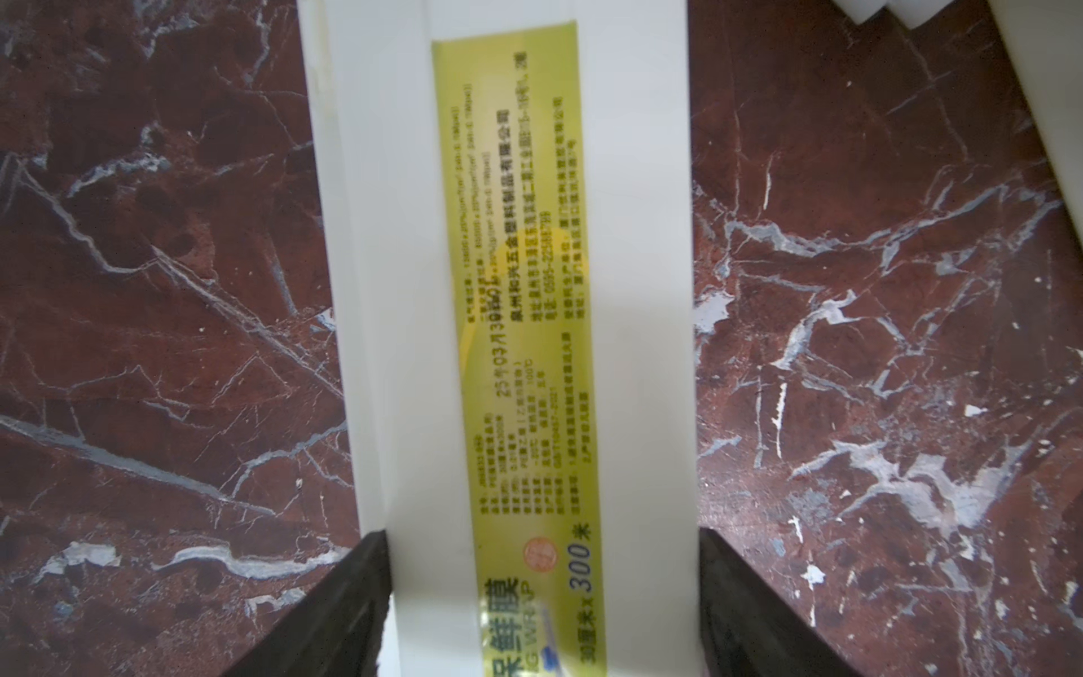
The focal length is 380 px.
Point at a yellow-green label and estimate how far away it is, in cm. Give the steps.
Location: (505, 78)
Edges: (459, 358), (590, 349)
Span in the image = √((590 - 459)² + (358 - 349)²) = 131 px
True span ≈ 2.9 cm
Distance = focal length · true span / span in the image = 380 · 2.9 / 131 = 8.4 cm
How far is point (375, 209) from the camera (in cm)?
8.3
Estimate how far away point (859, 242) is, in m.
0.159
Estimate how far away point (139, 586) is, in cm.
20.2
